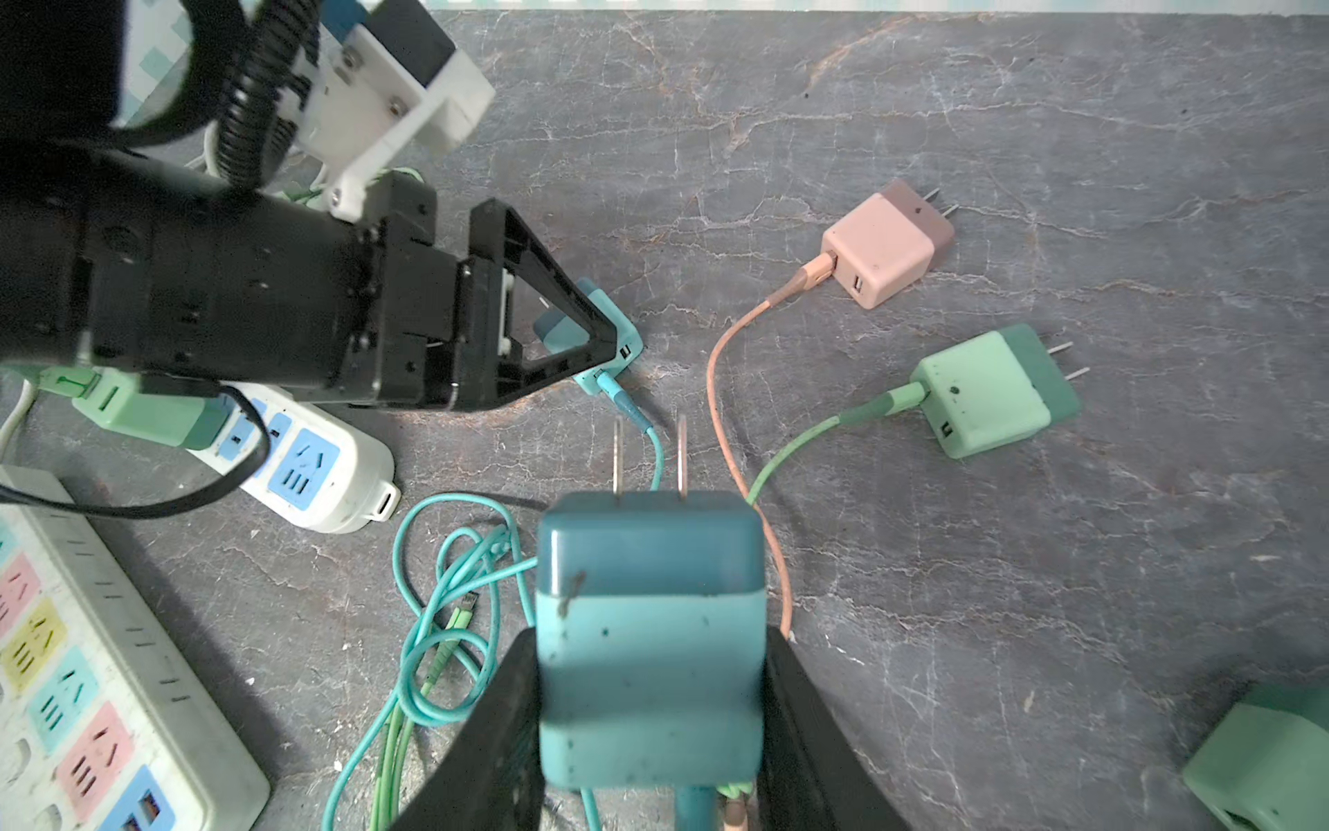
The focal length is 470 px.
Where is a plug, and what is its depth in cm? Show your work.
Pixel: (888, 240)
Opposite edges: (863, 202), (920, 276)
Size in the image = sqrt((920 - 863)^2 + (276 - 202)^2) = 93 px
True size: about 4.4 cm
Distance = focal length * true size / size in the image = 470 * 4.4 / 93 = 22.2 cm
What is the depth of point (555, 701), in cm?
8.0
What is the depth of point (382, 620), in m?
0.24
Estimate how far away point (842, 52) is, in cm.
30.1
